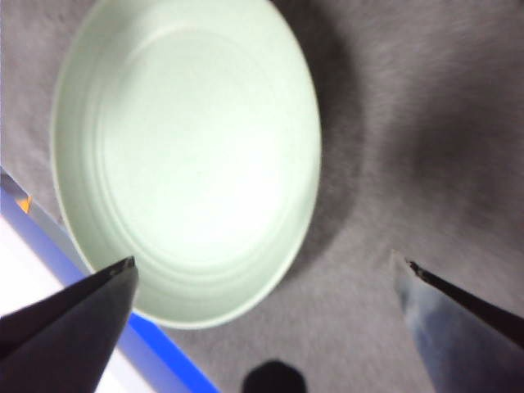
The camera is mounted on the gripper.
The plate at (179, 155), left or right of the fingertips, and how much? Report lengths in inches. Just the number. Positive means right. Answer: -2.2
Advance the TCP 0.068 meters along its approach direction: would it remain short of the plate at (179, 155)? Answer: yes
